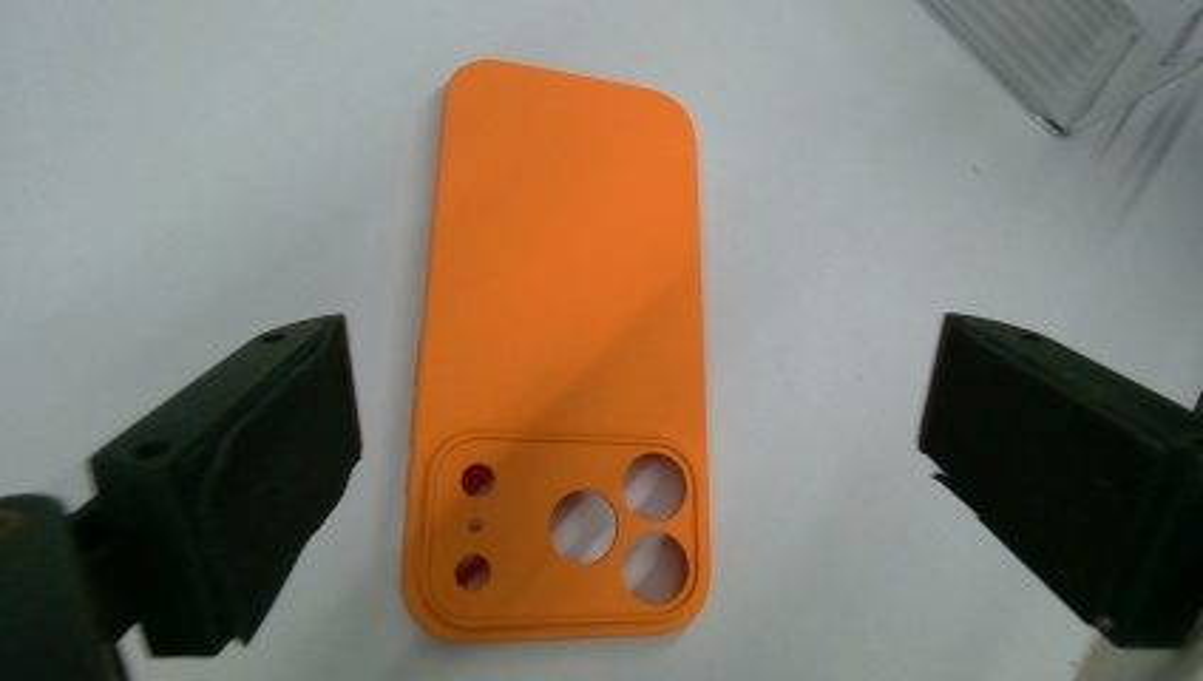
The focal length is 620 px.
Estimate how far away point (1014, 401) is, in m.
0.07
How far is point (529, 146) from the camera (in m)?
0.17
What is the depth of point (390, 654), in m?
0.14
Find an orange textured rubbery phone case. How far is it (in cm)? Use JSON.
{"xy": [563, 398], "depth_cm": 15.3}
